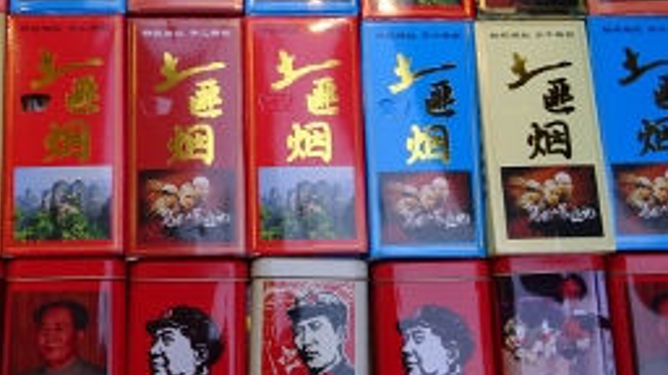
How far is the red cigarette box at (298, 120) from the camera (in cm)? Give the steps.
Endpoints: (302, 16), (307, 254)
True size ≈ 13.5 cm
Size in the image = √((307 − 302)² + (254 − 16)²) = 238 px
Focal length ≈ 720 px
Distance = focal length × true size ÷ size in the image = 720 × 13.5 ÷ 238 = 40.8 cm
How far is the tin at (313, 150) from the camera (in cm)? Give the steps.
Endpoints: (302, 16), (307, 254)
True size ≈ 13.5 cm
Size in the image = √((307 − 302)² + (254 − 16)²) = 238 px
Distance = focal length × true size ÷ size in the image = 720 × 13.5 ÷ 238 = 40.8 cm
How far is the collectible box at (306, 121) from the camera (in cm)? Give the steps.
Endpoints: (301, 16), (307, 253)
True size ≈ 13.5 cm
Size in the image = √((307 − 301)² + (253 − 16)²) = 237 px
Distance = focal length × true size ÷ size in the image = 720 × 13.5 ÷ 237 = 41.0 cm
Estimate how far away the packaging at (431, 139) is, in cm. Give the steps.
Endpoints: (417, 20), (428, 257)
True size ≈ 13.5 cm
Size in the image = √((428 − 417)² + (257 − 20)²) = 237 px
Distance = focal length × true size ÷ size in the image = 720 × 13.5 ÷ 237 = 41.0 cm
